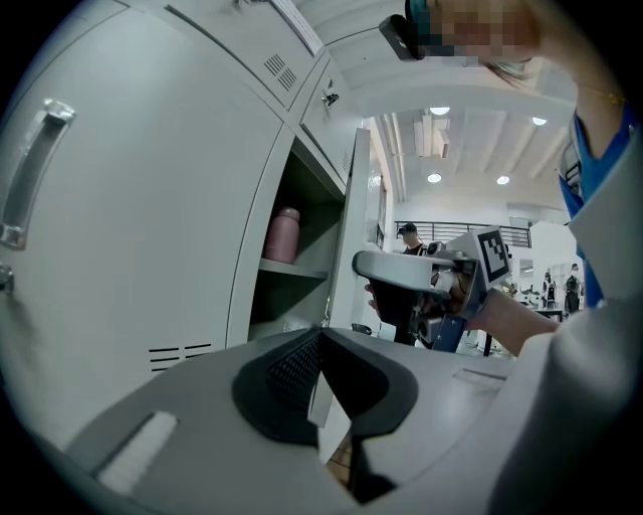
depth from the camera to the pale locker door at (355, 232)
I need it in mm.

Close to 164 mm.

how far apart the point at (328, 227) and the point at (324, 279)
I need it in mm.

~167 mm

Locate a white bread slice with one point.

I don't see the white bread slice anywhere in the frame.

